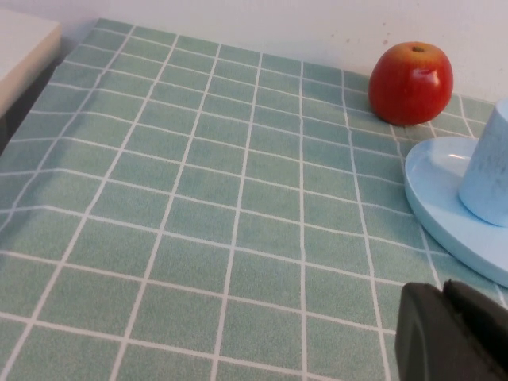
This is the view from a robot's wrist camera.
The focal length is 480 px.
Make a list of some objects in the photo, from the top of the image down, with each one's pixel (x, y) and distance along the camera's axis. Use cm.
1. red apple: [411, 82], 46.7 cm
2. light blue plate: [435, 168], 44.4 cm
3. light blue cup: [483, 188], 38.8 cm

